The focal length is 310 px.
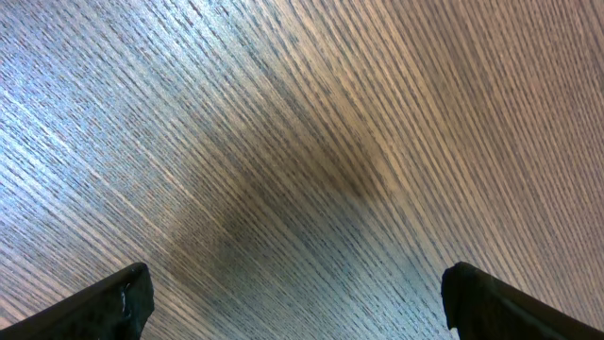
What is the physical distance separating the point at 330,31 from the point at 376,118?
0.03 metres

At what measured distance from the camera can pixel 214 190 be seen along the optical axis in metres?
0.10

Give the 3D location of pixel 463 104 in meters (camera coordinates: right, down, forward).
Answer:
(0.059, -0.025, 0.113)

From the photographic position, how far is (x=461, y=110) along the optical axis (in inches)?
4.46

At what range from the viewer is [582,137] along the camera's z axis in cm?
12.6

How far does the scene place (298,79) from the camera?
0.10 metres

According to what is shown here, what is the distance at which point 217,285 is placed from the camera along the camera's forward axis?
0.11 metres

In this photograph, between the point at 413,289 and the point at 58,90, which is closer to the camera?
the point at 58,90

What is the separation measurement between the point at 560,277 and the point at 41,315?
7.58 inches

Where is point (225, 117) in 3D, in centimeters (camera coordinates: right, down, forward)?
(-2.6, -1.7, 10.0)

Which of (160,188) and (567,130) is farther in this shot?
(567,130)

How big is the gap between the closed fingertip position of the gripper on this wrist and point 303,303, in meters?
0.03

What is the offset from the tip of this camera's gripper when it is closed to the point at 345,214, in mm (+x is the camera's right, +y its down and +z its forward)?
(17, -17, 20)

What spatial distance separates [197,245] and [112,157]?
0.04 metres

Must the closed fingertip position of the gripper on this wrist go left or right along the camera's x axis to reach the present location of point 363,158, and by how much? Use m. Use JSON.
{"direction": "right", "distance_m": 0.023}

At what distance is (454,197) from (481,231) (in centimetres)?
2.2

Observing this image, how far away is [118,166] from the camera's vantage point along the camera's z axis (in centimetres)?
9.7

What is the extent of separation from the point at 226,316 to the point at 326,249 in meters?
0.05

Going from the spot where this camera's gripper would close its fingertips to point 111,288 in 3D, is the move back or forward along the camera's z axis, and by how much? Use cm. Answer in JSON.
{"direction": "back", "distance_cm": 2.0}

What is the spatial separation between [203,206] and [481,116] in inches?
4.24

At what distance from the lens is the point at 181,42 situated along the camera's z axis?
0.09m

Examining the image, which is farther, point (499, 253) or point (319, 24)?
point (499, 253)

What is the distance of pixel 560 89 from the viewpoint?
0.389ft

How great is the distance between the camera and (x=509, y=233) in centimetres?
13.1

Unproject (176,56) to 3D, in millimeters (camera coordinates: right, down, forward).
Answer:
(-39, -35, 93)
